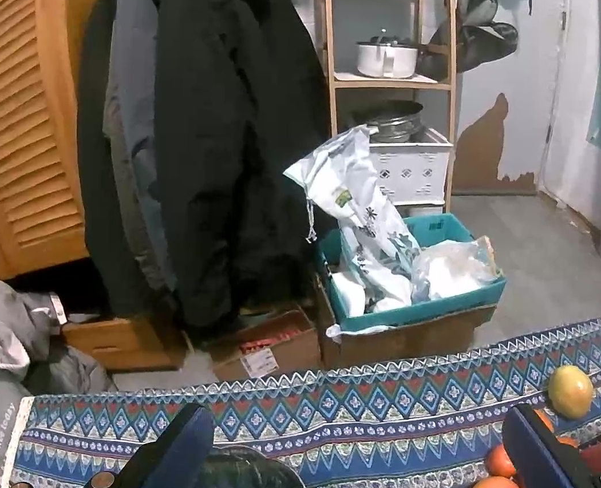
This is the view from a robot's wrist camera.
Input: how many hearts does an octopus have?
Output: an octopus has three hearts.
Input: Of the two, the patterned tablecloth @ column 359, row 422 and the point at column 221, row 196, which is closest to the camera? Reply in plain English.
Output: The closer one is the patterned tablecloth @ column 359, row 422.
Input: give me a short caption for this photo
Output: a cluttered room with hanging coats, a storage shelf and a blue patterned cloth in the foreground.
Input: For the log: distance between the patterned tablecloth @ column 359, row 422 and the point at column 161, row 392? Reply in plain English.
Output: That's roughly 0.295m.
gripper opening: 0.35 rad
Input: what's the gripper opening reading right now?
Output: 0.35 rad
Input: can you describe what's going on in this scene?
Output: it's a cluttered room with dark coats hanging beside a slatted wooden door and a shelf holding a pot and other kitchen things. a bin with plastic bags in it sits on a cardboard box in front of the shelf. in the foreground there's a patterned cloth with some round, fruit-like items on the right and dark gripper fingers at the bottom.
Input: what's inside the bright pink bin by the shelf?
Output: the bin is teal, not pink, and it has plastic bags in it
